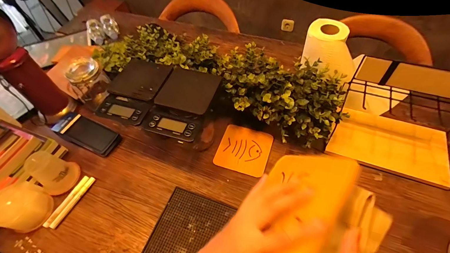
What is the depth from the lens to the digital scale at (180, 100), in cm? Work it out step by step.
Opposite edges: (193, 70), (167, 136)
Physical size parallel to the image plane ≈ 16.9 cm
Size in pixels = √((193 - 167)² + (136 - 70)²) = 71 px
Focal length ≈ 230 px
Depth = focal length · physical size / size in pixels = 230 · 16.9 / 71 = 54.7 cm
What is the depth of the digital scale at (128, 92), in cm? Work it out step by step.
Opposite edges: (148, 62), (116, 120)
Physical size parallel to the image plane ≈ 17.0 cm
Size in pixels = √((148 - 116)² + (120 - 62)²) = 66 px
Depth = focal length · physical size / size in pixels = 230 · 17.0 / 66 = 59.2 cm
